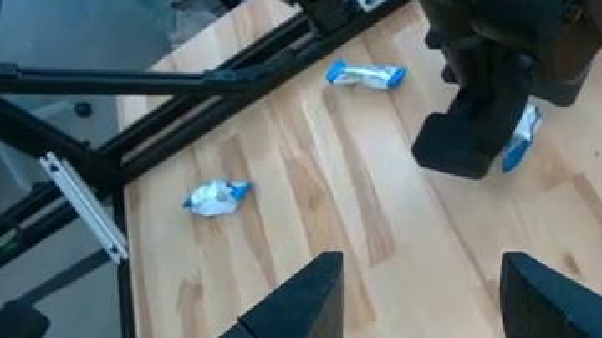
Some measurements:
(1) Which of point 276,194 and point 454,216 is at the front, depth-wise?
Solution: point 454,216
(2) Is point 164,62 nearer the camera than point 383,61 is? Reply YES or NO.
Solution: NO
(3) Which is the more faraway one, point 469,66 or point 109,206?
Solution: point 109,206
